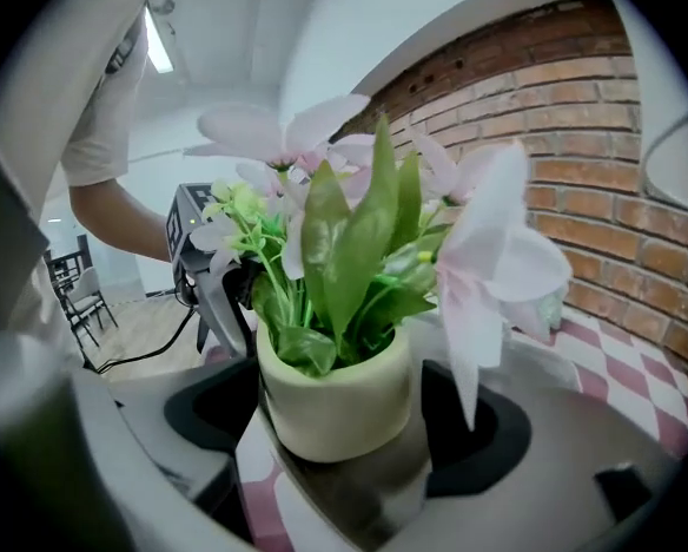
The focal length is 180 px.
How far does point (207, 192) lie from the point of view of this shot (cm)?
About 14.3 centimetres.
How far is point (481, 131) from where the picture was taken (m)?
Estimated at 0.295 metres.
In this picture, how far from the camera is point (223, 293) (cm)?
That's 12.8 centimetres.
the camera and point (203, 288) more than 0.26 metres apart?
No.
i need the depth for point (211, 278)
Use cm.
Approximately 13.0 centimetres.
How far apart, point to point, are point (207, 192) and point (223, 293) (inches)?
Straight line: 4.2 inches.
